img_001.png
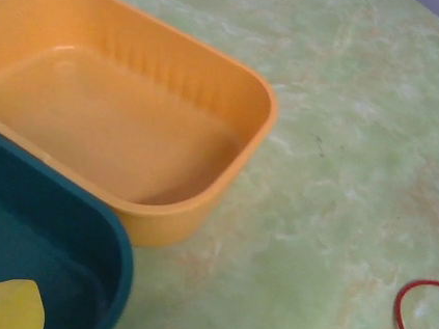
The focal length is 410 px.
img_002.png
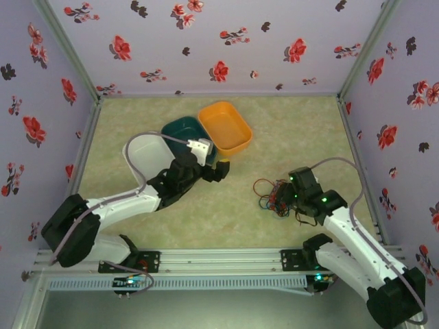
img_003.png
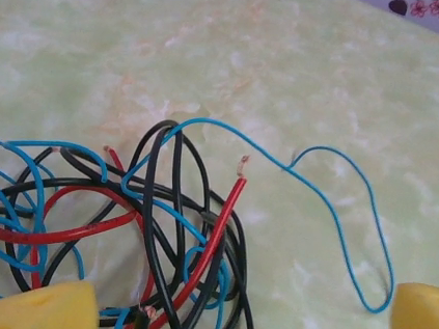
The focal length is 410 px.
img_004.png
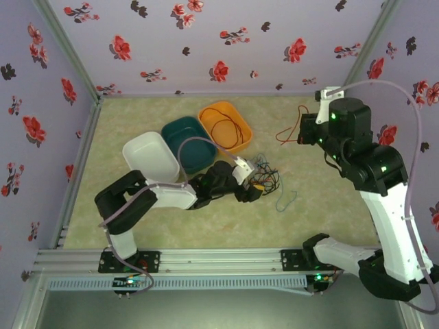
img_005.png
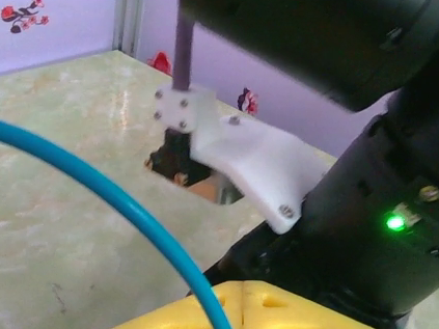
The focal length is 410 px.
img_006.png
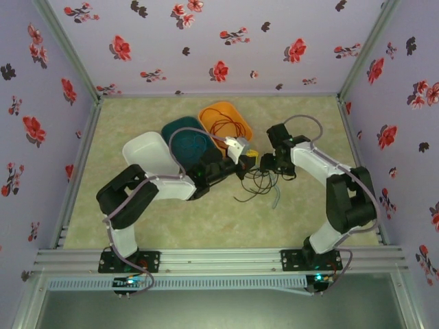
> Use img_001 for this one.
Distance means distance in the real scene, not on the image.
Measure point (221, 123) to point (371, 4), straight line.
around 37.3 cm
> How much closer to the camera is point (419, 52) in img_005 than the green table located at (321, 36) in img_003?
28.4 cm
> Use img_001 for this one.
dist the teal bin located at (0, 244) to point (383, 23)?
around 52.6 cm
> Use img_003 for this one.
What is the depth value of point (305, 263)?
around 22.5 cm
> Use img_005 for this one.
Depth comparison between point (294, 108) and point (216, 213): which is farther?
point (294, 108)
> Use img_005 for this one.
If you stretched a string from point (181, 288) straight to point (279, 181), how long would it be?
around 17.7 cm
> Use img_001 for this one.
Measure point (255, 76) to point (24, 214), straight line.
around 19.0 cm
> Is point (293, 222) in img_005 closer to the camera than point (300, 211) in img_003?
yes
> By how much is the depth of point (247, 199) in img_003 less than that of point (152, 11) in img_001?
22.5 cm
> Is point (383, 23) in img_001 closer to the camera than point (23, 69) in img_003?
no
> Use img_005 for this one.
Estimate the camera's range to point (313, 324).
around 7.0 cm
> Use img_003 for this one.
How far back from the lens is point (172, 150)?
around 26.0 cm
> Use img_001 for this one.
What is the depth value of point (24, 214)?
around 26.8 cm
